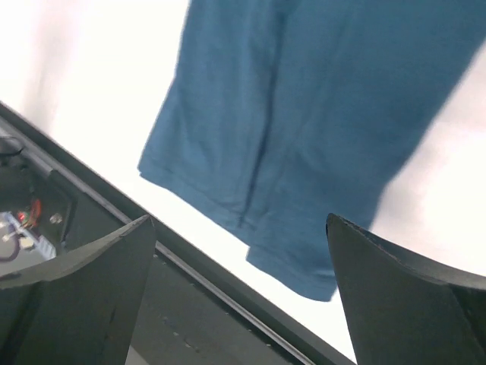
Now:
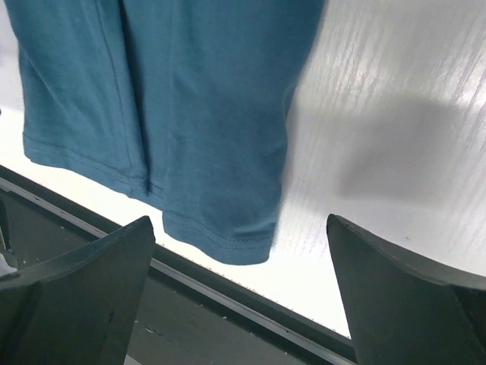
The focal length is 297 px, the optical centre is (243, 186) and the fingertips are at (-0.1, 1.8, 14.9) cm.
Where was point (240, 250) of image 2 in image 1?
[317, 288]
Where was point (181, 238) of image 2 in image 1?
[262, 268]
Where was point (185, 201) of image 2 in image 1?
[274, 241]
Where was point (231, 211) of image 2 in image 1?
[315, 257]
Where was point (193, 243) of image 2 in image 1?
[272, 274]
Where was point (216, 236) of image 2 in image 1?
[297, 272]
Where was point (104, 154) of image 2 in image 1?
[208, 187]
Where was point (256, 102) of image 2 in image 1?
[359, 184]
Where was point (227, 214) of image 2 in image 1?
[311, 258]
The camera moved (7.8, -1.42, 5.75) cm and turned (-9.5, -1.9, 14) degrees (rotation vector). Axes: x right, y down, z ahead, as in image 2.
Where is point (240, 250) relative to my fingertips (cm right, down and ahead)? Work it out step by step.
Same point in image 1: (317, 288)
Lens distortion: small
Without the rotation = (317, 288) rotated by (9.5, 1.9, -14) degrees = (341, 215)
Parallax in x = 341 - 240 = 101 px
Pixels from centre = 341 - 243 = 98 px
Depth = (focal length * move right - pixels from centre * move ahead) / parallax = (297 * 7.8 - 98 * 5.75) / 101 = (2316.6 - 563.5) / 101 = 1753.1 / 101 = 17.4 cm
Right of the camera = (x - centre x) * depth / focal length = (240 - 243) * 17.4 / 297 = -0.2 cm
Down from the camera = (y - centre y) * depth / focal length = (250 - 186) * 17.4 / 297 = 3.7 cm
From the fingertips = (right, down, depth) - fingertips = (-0.2, 3.7, 17.4) - (-0.1, 1.8, 14.9) = (-0.1, 1.9, 2.5) cm
Would the fingertips close on that exact spot? no
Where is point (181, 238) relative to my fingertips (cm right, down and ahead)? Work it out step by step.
Same point in image 1: (262, 268)
Lens distortion: small
Without the rotation = (262, 268) rotated by (9.5, 1.9, -14) degrees = (284, 210)
Parallax in x = 284 - 181 = 103 px
Pixels from centre = 284 - 243 = 41 px
Depth = (focal length * move right - pixels from centre * move ahead) / parallax = (297 * 7.8 - 41 * 5.75) / 103 = (2316.6 - 235.75) / 103 = 2080.85 / 103 = 20.2 cm
Right of the camera = (x - centre x) * depth / focal length = (181 - 243) * 20.2 / 297 = -4.2 cm
Down from the camera = (y - centre y) * depth / focal length = (238 - 186) * 20.2 / 297 = 3.5 cm
From the fingertips = (right, down, depth) - fingertips = (-4.2, 3.5, 20.2) - (-0.1, 1.8, 14.9) = (-4.1, 1.7, 5.3) cm
Would the fingertips close on that exact spot? no
